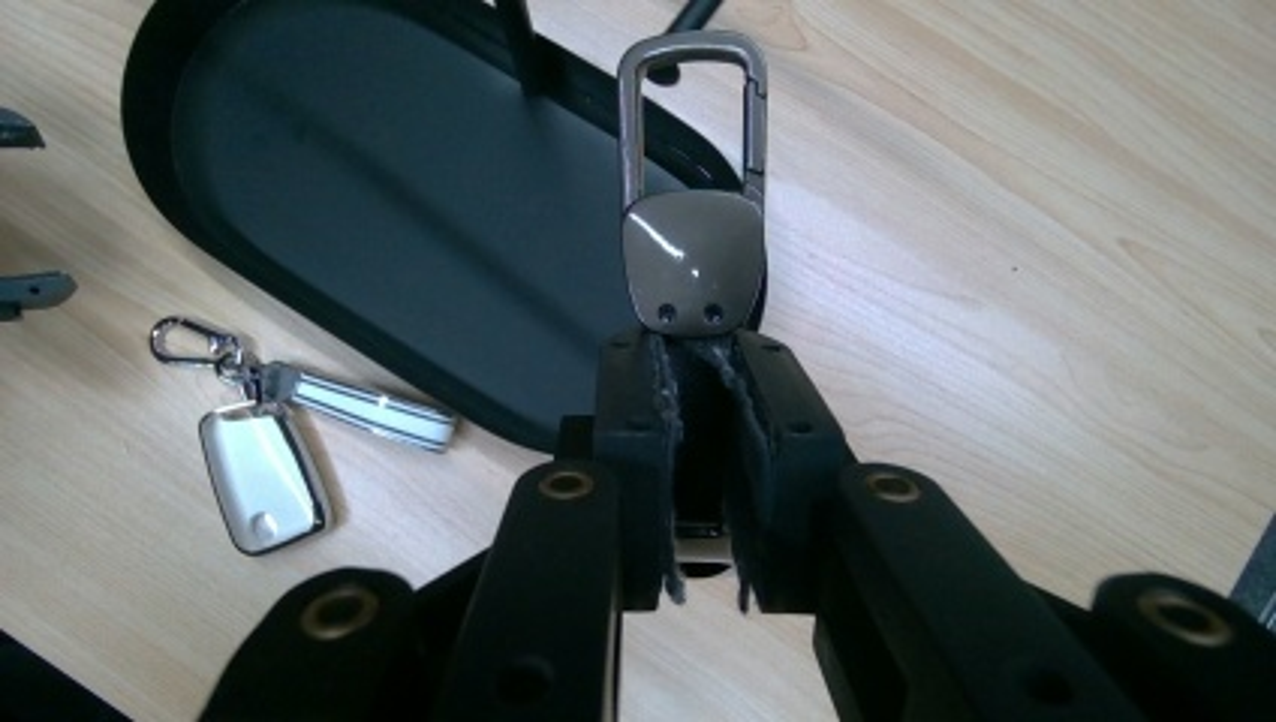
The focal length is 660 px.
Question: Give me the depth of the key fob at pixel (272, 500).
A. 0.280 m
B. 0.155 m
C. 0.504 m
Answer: A.

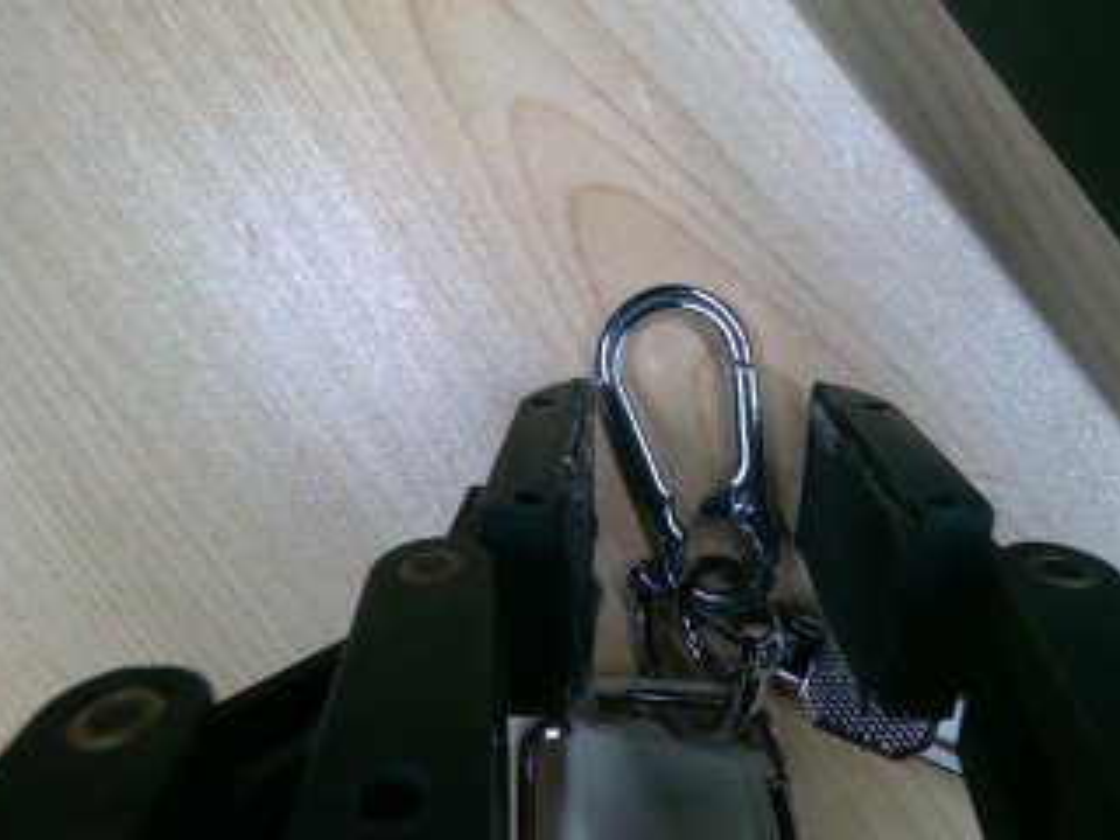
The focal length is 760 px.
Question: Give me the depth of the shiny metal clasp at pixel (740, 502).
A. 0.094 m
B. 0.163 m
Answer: A.

